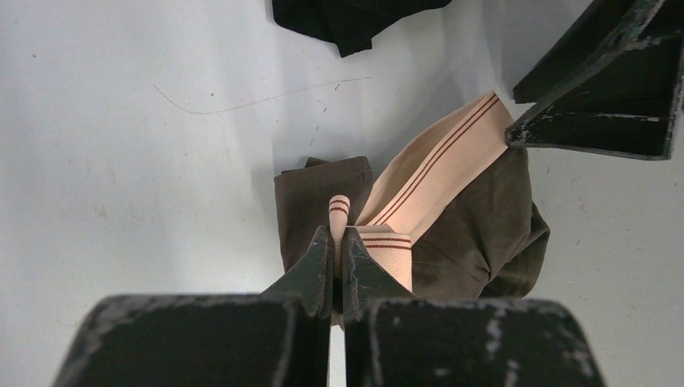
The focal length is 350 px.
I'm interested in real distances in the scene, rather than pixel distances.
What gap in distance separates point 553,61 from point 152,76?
0.289m

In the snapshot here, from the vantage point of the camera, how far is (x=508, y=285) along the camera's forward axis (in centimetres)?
25.8

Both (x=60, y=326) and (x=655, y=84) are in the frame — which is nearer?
(x=655, y=84)

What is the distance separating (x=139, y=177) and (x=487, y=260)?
0.867 feet

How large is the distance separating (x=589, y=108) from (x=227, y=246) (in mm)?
255

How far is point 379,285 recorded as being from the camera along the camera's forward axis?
85 mm

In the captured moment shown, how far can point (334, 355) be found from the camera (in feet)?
0.253

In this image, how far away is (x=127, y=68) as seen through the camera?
0.863ft

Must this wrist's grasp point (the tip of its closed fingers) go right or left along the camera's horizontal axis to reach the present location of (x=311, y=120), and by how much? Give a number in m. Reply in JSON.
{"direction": "left", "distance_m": 0.024}

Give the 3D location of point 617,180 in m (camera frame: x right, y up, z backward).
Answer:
(0.214, 0.011, -0.270)

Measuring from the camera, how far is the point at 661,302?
276 mm

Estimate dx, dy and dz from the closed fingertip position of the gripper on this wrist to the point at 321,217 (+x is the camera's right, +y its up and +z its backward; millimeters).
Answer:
(-14, 3, -91)

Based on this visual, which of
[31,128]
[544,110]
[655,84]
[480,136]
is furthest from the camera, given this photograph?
[31,128]

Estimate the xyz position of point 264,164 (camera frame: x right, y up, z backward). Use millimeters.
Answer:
(-62, 22, -268)

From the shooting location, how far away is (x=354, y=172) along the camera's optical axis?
0.245m

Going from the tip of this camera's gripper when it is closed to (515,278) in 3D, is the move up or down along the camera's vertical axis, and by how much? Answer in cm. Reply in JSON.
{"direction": "down", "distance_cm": 4.4}

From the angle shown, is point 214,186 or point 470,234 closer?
point 470,234

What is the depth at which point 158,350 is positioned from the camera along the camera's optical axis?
31mm

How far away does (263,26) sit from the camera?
26.2 cm

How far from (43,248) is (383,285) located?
0.309 meters

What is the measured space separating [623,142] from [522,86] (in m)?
0.086

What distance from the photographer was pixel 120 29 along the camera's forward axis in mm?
261

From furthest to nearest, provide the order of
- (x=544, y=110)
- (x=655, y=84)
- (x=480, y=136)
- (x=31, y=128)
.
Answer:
(x=31, y=128) → (x=480, y=136) → (x=544, y=110) → (x=655, y=84)

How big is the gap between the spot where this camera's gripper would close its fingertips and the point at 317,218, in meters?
0.093

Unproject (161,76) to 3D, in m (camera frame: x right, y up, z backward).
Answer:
(-0.140, 0.089, -0.263)

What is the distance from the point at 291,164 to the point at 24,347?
0.258 metres

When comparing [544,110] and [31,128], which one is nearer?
[544,110]
